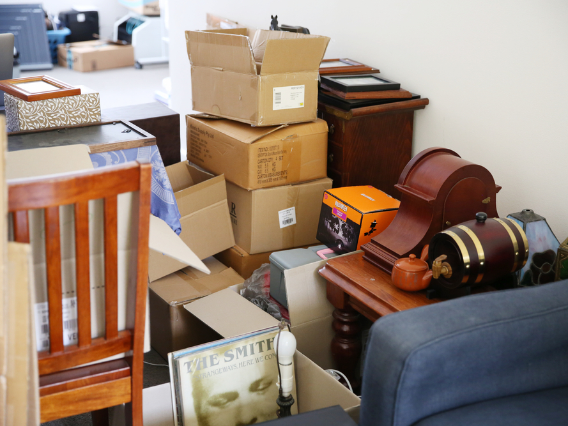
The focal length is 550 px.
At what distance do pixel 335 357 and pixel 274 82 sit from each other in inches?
37.7

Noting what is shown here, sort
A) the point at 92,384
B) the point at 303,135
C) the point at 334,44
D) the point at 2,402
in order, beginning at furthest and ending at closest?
the point at 334,44, the point at 303,135, the point at 92,384, the point at 2,402

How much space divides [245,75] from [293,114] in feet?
0.73

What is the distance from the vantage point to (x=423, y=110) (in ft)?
7.00

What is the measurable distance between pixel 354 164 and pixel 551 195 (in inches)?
27.7

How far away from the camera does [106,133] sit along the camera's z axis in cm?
184

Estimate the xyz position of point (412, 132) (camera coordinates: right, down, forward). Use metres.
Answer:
(0.51, -0.32, 2.18)

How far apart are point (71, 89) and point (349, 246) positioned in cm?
107

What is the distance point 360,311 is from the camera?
1.56m

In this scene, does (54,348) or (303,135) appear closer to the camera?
(54,348)

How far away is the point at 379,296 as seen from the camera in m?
1.46

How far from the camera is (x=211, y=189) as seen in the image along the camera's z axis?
2048 millimetres

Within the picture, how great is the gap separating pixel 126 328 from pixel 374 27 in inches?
66.5

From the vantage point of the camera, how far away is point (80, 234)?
932 millimetres

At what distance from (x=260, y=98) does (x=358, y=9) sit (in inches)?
29.3

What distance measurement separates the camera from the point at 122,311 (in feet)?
3.58

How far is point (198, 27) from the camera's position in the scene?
12.3 feet

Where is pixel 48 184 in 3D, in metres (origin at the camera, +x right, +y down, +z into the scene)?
(-0.37, -0.05, 0.87)

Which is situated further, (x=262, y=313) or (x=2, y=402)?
(x=262, y=313)

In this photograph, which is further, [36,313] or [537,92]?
[537,92]

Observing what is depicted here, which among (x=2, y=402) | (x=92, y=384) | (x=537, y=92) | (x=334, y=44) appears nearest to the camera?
(x=2, y=402)

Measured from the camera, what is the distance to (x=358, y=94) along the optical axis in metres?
2.00

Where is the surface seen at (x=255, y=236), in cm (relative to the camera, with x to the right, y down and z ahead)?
(-11, 9, 209)
